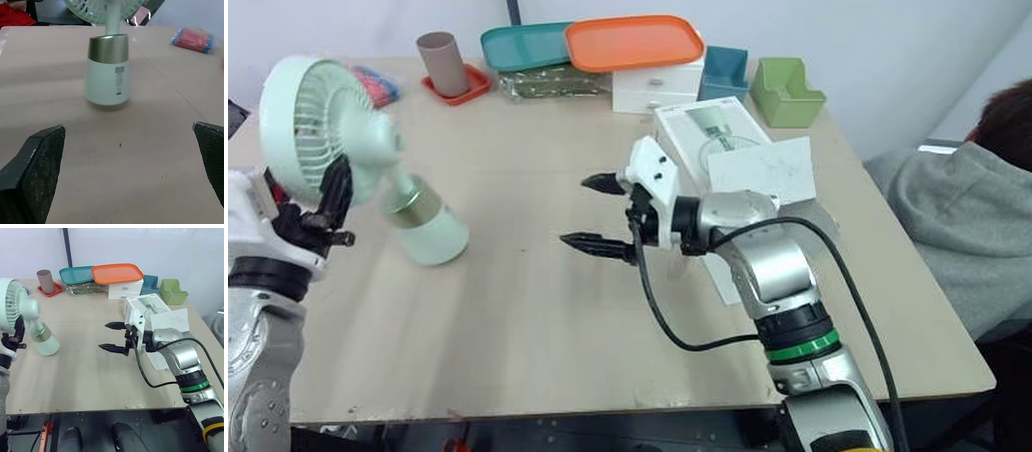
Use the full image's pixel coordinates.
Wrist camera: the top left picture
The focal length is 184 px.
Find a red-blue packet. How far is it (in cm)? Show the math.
Pixel: (194, 38)
Edges: (175, 34), (212, 44)
Size in pixels = sqrt((212 - 175)**2 + (44 - 34)**2) = 38 px
True size ~ 12.1 cm
Depth = focal length * true size / size in pixels = 184 * 12.1 / 38 = 58.6 cm
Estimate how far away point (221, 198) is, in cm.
7.7
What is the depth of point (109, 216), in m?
0.19
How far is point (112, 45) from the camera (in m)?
0.26
